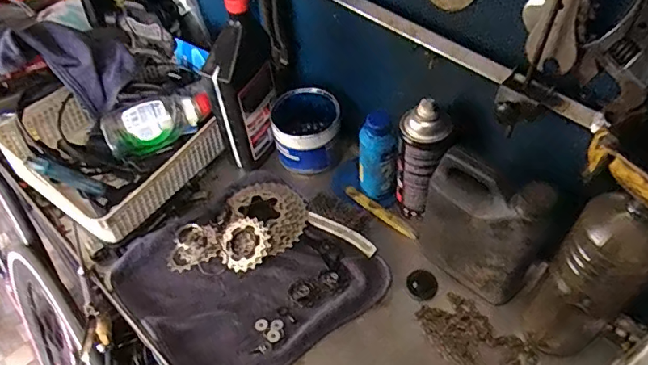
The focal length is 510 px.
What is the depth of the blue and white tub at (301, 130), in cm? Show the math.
Edge pixels: (305, 87), (305, 175)
Real size: about 13.5 cm
Apparent size = 175 - 87 = 88 px
Distance = focal length * real size / apparent size = 510 * 13.5 / 88 = 78.2 cm
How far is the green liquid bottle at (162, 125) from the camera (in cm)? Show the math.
Edge pixels: (105, 140), (211, 106)
Real size: about 16.6 cm
Apparent size = sqrt((211 - 105)^2 + (140 - 106)^2) = 111 px
Distance = focal length * real size / apparent size = 510 * 16.6 / 111 = 76.3 cm
